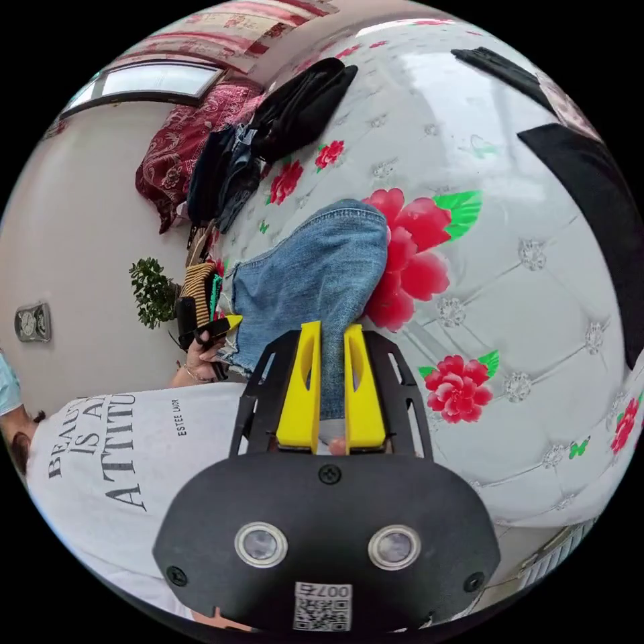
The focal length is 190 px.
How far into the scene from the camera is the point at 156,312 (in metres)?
0.904

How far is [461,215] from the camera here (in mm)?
177

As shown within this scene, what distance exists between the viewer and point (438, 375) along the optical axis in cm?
21.2

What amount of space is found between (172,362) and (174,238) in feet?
3.549

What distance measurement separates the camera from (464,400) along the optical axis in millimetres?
187

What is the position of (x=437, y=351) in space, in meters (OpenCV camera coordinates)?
(0.145, 0.028, 0.214)

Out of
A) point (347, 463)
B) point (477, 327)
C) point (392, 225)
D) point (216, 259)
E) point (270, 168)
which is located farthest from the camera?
point (216, 259)

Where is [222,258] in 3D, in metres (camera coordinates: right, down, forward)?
(-0.491, -0.342, 0.800)

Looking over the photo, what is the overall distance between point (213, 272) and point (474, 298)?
3.184 feet

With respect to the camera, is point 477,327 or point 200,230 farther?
point 200,230

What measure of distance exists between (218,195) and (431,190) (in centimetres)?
80.7

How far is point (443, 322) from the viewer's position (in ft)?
0.680

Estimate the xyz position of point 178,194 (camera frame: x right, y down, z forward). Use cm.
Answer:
(-105.0, -97.6, 90.1)

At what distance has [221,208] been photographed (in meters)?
0.673

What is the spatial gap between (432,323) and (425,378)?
0.240 ft

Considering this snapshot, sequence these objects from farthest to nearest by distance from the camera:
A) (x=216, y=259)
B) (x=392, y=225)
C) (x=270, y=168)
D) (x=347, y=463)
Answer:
(x=216, y=259) > (x=270, y=168) > (x=392, y=225) > (x=347, y=463)

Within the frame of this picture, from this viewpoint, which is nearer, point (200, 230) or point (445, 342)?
point (445, 342)

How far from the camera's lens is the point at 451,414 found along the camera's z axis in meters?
0.196

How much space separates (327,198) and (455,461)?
513 mm

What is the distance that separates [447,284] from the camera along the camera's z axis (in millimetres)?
201

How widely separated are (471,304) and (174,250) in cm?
190.0

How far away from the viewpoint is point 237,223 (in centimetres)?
68.6

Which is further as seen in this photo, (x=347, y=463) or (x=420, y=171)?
(x=420, y=171)
